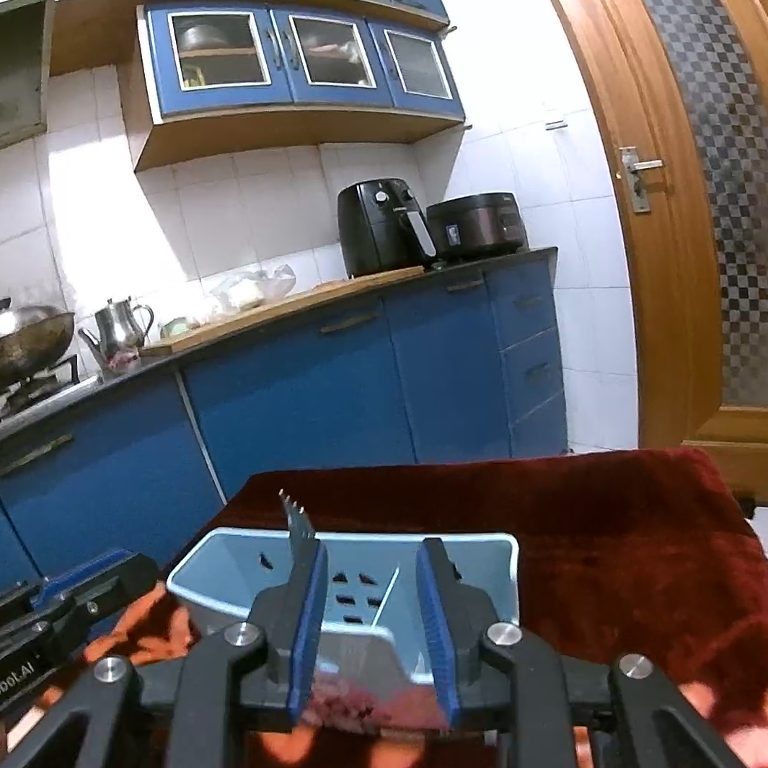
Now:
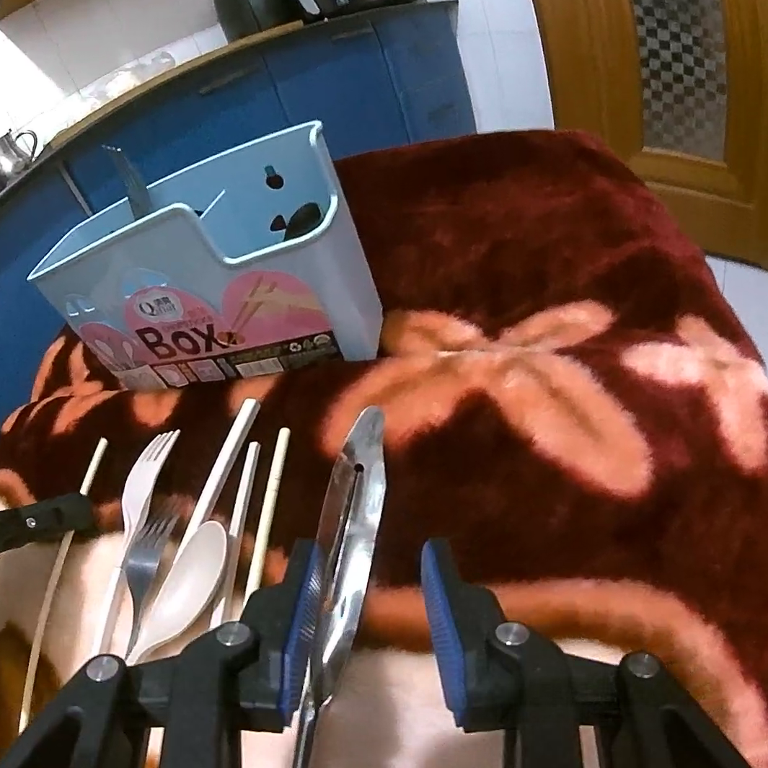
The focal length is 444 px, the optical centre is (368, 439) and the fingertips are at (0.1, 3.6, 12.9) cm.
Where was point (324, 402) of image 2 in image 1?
out of view
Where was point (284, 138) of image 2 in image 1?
[473, 547]
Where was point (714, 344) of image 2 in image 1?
out of view
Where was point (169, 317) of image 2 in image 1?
[329, 690]
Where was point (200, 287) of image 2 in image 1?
[375, 686]
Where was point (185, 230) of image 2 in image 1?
[382, 652]
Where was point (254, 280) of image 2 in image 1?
[429, 692]
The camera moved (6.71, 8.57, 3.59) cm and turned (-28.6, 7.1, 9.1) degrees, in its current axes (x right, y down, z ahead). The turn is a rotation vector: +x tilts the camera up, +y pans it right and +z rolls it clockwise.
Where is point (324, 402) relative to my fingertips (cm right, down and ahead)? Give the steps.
Same point in image 1: out of view, so can't triangulate
Depth by eye ≈ 21.0 cm
Right of the camera = (x − centre x) × depth ÷ focal length = (324 − 368) × 21.0 ÷ 444 = -2.1 cm
Down from the camera = (y − centre y) × depth ÷ focal length = (402 − 439) × 21.0 ÷ 444 = -1.8 cm
From the fingertips = (right, down, depth) − fingertips = (-2.1, -1.8, 21.0) − (0.1, 3.6, 12.9) = (-2.2, -5.4, 8.1) cm
Between the fingers? no
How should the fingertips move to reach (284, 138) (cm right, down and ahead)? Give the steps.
Same point in image 1: (473, 547)
Lens distortion: too large to triangulate
Depth by eye ≈ 17.8 cm
Right of the camera ≈ -4.1 cm
Down from the camera ≈ -14.8 cm
From the fingertips = (right, down, depth) − fingertips = (-4.1, -14.8, 17.8) − (0.1, 3.6, 12.9) = (-4.2, -18.4, 4.9) cm
Between the fingers? no
